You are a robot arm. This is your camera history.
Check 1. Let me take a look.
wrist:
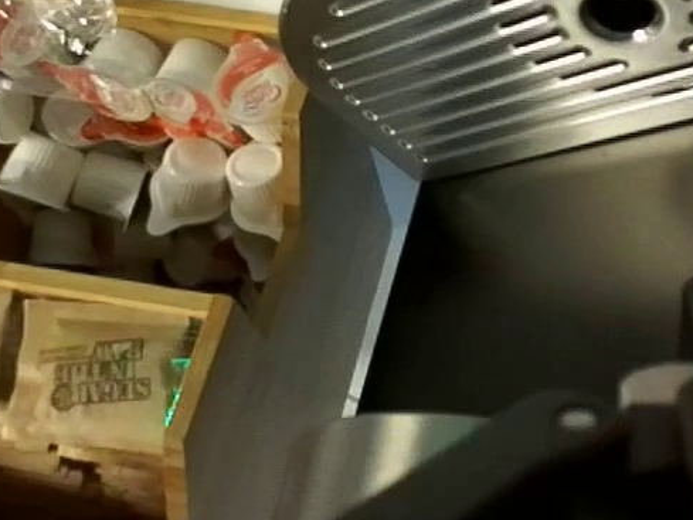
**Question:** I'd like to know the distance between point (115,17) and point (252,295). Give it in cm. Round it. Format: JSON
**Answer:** {"result_cm": 15}

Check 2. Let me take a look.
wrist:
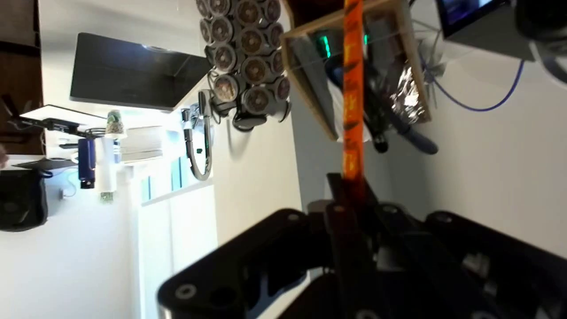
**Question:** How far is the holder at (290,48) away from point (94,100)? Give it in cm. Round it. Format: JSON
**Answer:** {"result_cm": 111}

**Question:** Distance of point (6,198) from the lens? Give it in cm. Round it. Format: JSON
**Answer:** {"result_cm": 241}

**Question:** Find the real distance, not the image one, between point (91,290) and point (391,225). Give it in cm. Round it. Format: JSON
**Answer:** {"result_cm": 311}

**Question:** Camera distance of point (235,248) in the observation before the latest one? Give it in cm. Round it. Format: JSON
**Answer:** {"result_cm": 52}

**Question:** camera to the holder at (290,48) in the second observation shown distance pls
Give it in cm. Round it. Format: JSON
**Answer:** {"result_cm": 50}

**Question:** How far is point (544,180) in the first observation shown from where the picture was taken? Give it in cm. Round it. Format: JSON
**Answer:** {"result_cm": 42}

